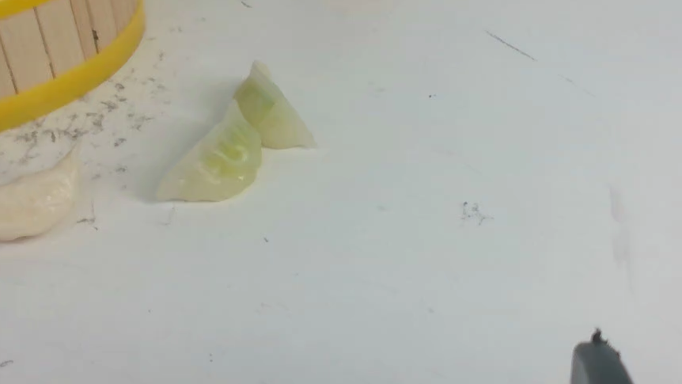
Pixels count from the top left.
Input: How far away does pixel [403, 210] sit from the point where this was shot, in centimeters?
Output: Roughly 31.3 centimeters.
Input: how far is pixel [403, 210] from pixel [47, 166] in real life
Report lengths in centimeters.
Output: 16.0 centimeters or so.
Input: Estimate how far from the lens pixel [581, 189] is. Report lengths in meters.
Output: Maybe 0.323 meters.
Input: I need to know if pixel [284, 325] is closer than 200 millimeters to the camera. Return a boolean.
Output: false
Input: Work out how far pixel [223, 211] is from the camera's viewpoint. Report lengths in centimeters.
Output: The camera is 31.2 centimeters from pixel [223, 211].
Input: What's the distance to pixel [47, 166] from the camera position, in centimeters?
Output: 33.4 centimeters.
